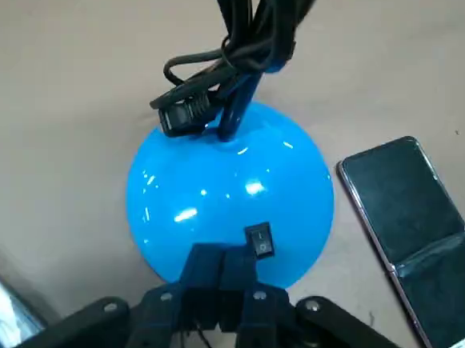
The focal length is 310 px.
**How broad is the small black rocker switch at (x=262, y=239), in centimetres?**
1.4 cm

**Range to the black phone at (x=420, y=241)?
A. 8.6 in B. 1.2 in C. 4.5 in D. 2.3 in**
A

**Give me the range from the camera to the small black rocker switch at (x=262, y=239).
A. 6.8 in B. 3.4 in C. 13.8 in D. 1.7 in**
A

